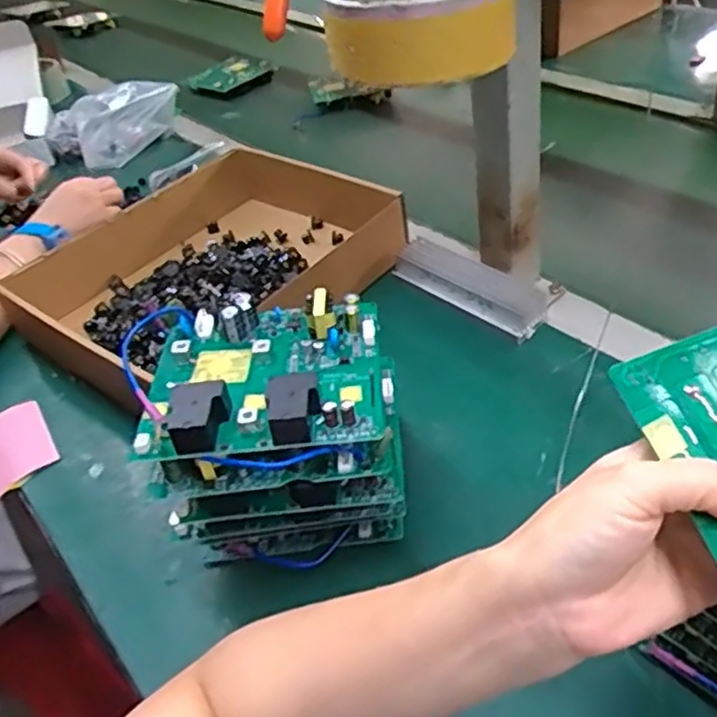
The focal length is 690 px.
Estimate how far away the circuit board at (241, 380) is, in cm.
40.1
